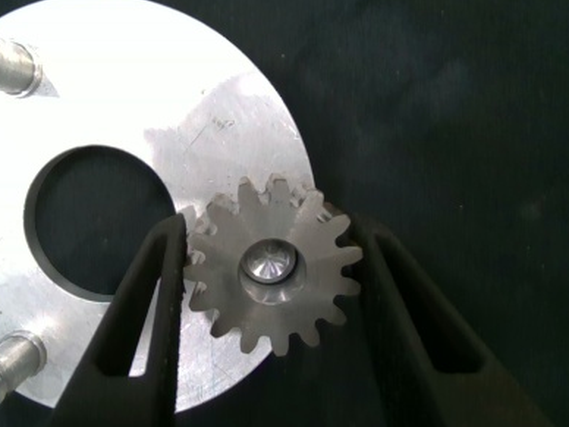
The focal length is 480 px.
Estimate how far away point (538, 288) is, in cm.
15.2
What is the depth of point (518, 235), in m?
0.15
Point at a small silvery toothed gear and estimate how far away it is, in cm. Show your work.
Position in the image: (269, 260)
Opposite edges: (269, 339), (277, 178)
Span in pixels = √((277 − 269)² + (339 − 178)²) = 161 px
Real span ≈ 3.7 cm
Distance from the camera = focal length × real span ÷ span in pixels = 480 × 3.7 ÷ 161 = 11.0 cm
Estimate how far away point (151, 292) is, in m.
0.10
